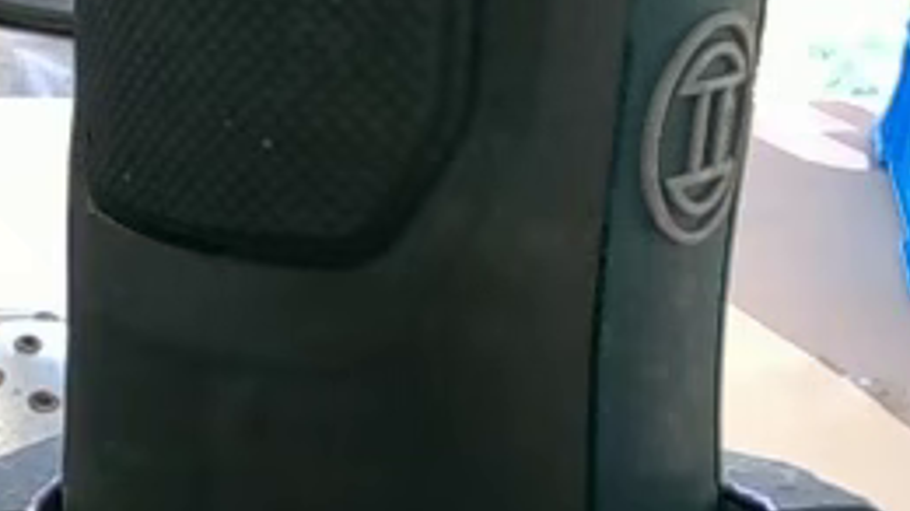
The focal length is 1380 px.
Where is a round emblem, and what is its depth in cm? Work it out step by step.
Location: (701, 110)
Opposite edges: (680, 243), (713, 18)
Span in the image = √((713 − 680)² + (243 − 18)²) = 227 px
Real span ≈ 1.1 cm
Distance from the camera = focal length × real span / span in the image = 1380 × 1.1 / 227 = 6.7 cm
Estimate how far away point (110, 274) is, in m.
0.070
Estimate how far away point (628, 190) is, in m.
0.063
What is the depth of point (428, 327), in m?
0.063
